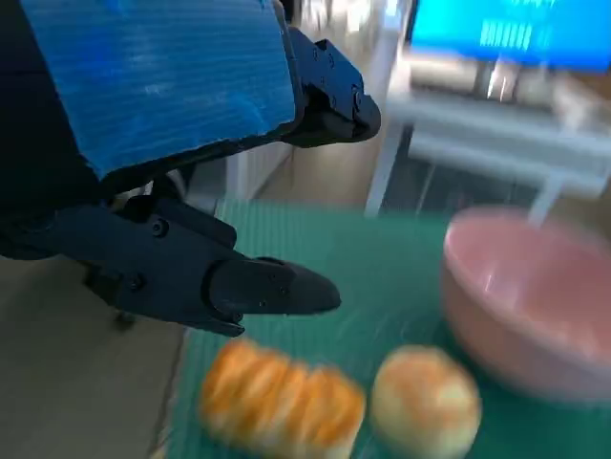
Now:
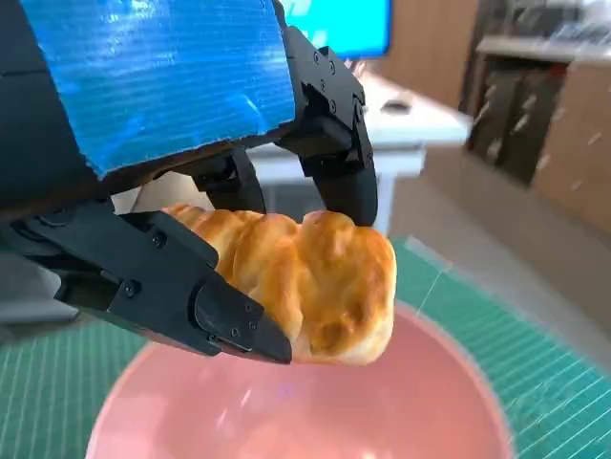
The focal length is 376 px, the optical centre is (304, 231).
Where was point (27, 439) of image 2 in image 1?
[329, 244]
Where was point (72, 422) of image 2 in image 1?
[352, 245]
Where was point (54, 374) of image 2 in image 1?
[333, 217]
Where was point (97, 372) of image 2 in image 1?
[359, 225]
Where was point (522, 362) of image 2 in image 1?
out of view
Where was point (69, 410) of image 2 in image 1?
[348, 238]
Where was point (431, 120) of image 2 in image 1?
out of view
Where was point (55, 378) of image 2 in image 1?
[334, 219]
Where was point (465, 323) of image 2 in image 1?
out of view
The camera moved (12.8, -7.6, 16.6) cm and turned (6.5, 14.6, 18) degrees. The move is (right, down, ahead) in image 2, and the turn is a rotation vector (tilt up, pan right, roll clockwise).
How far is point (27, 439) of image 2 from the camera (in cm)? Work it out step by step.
In image 1: (329, 244)
Lens distortion: small
With the camera's turn undone = (329, 244) rotated by (-6.5, -14.6, -18) degrees = (243, 294)
Shift in x = 243 - 27 = 216 px
Pixels from centre = 243 - 304 = -61 px
Depth = (focal length * move right - pixels from centre * move ahead) / shift = (376 * 12.8 - (-61) * 16.6) / 216 = (4812.8 - (-1012.6)) / 216 = 5825.4 / 216 = 27.0 cm
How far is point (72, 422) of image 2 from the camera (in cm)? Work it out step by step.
In image 1: (352, 245)
Lens distortion: small
With the camera's turn undone = (352, 245) rotated by (-6.5, -14.6, -18) degrees = (266, 287)
Shift in x = 266 - 72 = 194 px
Pixels from centre = 266 - 304 = -38 px
Depth = (focal length * move right - pixels from centre * move ahead) / shift = (376 * 12.8 - (-38) * 16.6) / 194 = (4812.8 - (-630.8)) / 194 = 5443.6 / 194 = 28.1 cm
